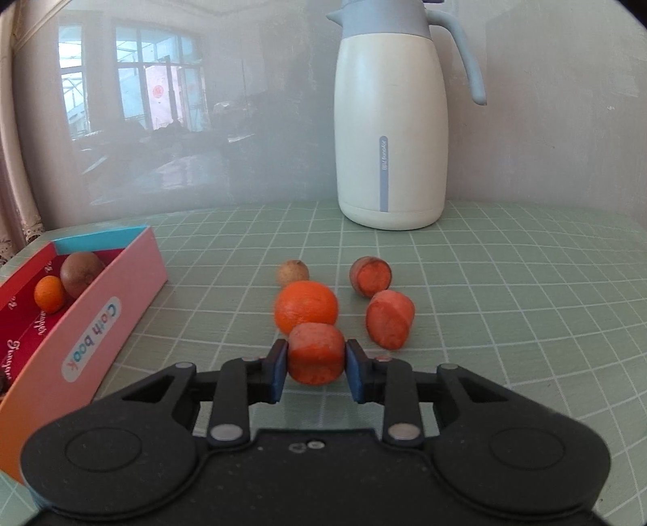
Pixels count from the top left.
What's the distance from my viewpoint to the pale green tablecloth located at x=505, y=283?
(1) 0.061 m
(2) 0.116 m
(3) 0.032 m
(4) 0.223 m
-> 4
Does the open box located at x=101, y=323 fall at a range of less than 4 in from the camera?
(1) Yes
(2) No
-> 2
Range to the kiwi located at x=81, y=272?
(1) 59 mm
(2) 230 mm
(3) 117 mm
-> 2
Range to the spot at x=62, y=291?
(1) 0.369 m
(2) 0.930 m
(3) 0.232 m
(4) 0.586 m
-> 3
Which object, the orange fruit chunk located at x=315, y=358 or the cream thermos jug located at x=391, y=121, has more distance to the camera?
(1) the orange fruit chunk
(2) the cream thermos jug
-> 2
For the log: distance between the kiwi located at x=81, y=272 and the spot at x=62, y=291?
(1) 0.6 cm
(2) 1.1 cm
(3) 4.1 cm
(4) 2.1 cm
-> 3
